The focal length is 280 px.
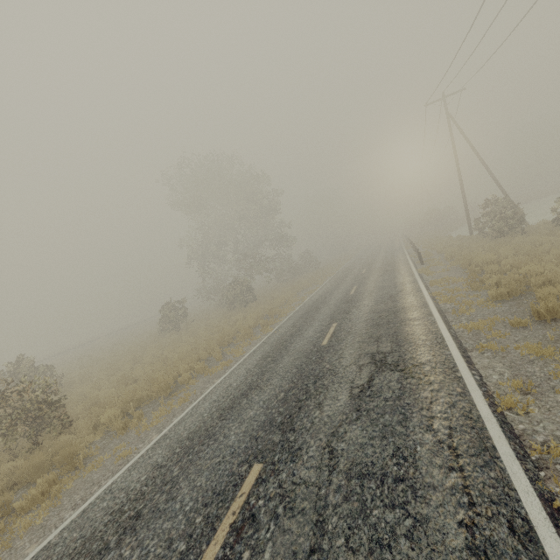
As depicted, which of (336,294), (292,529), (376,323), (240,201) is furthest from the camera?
(240,201)

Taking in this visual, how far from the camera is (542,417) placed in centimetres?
425

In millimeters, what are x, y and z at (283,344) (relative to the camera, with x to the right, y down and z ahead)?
(158, 2575, 11211)

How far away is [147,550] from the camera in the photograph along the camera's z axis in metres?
3.88

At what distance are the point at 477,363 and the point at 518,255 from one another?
1021 centimetres

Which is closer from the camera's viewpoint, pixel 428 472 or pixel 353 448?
pixel 428 472

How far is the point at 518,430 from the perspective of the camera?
163 inches

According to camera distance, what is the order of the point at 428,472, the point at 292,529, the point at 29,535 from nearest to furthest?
the point at 292,529
the point at 428,472
the point at 29,535

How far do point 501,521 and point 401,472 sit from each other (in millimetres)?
1130

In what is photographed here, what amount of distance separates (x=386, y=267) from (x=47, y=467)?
2173cm

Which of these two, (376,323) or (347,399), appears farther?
(376,323)

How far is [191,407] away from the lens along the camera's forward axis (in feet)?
27.5

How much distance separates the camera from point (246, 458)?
5.11m

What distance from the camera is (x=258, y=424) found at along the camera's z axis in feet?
19.9

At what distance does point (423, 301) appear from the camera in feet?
36.3

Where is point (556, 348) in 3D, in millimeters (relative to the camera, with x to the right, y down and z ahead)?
(5710, 1416, 5773)

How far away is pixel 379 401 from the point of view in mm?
5555

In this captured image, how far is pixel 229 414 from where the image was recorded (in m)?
6.98

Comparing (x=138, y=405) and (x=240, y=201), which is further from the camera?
(x=240, y=201)

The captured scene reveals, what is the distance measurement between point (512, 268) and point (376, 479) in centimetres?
1204

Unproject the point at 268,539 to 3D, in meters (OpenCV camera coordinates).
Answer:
(-0.15, 3.22, 3.48)
